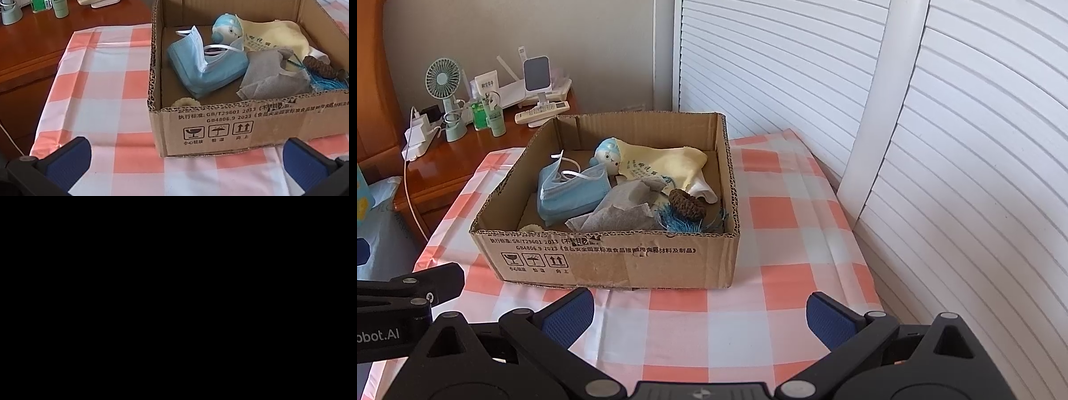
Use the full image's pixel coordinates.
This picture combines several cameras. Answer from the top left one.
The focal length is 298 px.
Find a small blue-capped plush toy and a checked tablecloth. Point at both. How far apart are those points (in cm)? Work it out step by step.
Small blue-capped plush toy: at (229, 29), depth: about 40.1 cm
Checked tablecloth: at (111, 73), depth: about 41.6 cm
Difference across the image: about 17.6 cm
Depth difference = 41.6 - 40.1 = 1.5 cm
Distance = sqrt(difference across the image^2 + depth difference^2) = sqrt(17.6^2 + 1.5^2) = 17.7 cm
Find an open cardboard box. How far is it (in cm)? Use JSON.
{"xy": [266, 125], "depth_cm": 28.1}
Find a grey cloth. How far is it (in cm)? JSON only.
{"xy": [270, 76], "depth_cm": 32.5}
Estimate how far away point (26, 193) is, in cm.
7.1
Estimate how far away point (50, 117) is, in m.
0.349
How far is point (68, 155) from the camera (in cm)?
10.9
